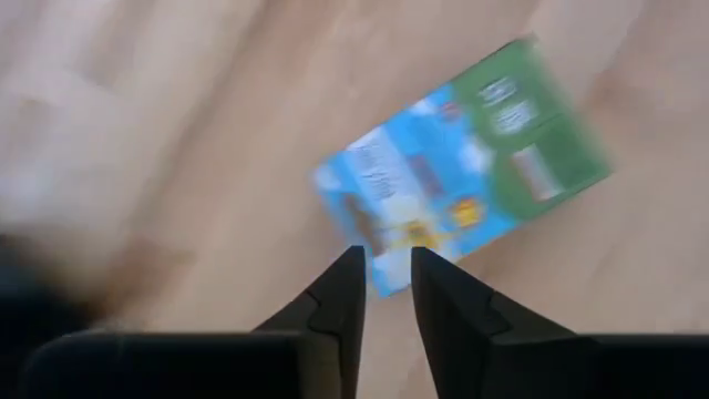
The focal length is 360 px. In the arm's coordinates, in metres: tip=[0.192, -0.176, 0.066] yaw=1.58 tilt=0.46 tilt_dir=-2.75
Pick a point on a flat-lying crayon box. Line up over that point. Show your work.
Flat-lying crayon box: at (483, 154)
Where the gripper would land: (401, 254)
Offset right in the image ≈ 0.035 m
Offset up in the image ≈ 0.044 m
Image right, in the arm's axes = (cos(yaw), sin(yaw)) = (cos(1.58), sin(1.58)) = (-0.009, 1.000)
Image up, in the arm's axes = (-sin(yaw), cos(yaw)) = (-1.000, -0.009)
Move = offset right × image right + offset up × image up = 0.035 × (-0.009, 1.000) + 0.044 × (-1.000, -0.009) = (-0.044, 0.035) m
Goal = tip + move = (0.192, -0.176) + (-0.044, 0.035) = (0.148, -0.141) m
Length of the move = √((-0.044)² + 0.035²) = 0.056 m
Lined up already (within 0.02 m)? 0.056 ≥ 0.02, so no
